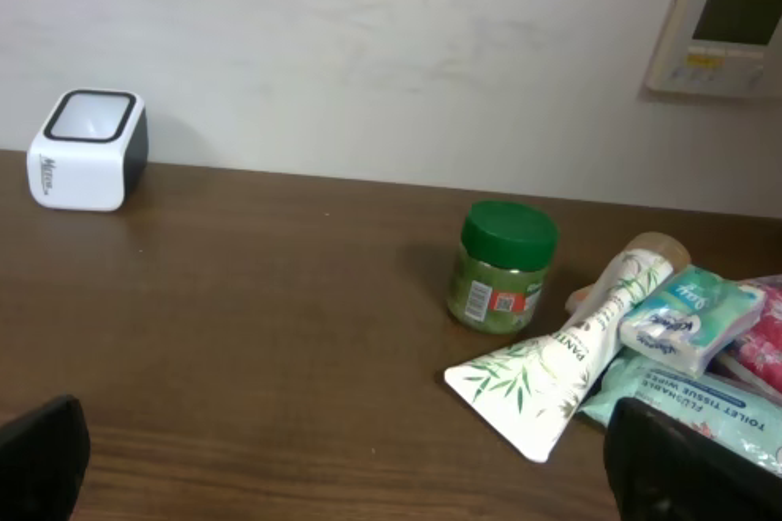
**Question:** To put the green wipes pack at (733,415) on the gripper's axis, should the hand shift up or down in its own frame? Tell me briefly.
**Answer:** Shift down.

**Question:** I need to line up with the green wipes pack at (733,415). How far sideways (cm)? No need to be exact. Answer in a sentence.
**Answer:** In the left-right direction, the green wipes pack at (733,415) is displaced from the claw by 22 centimetres right.

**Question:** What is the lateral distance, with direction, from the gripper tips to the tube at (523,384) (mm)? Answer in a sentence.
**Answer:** For the fingers to line up with the tube at (523,384), the hand should shift 110 millimetres right.

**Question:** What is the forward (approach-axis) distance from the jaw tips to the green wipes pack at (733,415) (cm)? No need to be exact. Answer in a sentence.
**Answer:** Counting only the direction the gripper points, the green wipes pack at (733,415) is ahead of the jaw tips by 15 centimetres.

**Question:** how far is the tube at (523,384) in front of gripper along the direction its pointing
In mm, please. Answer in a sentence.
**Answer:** The gripper's remaining advance to be level with the tube at (523,384) is 176 millimetres.

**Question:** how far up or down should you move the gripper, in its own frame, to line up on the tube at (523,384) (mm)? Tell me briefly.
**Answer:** Go 140 millimetres down.

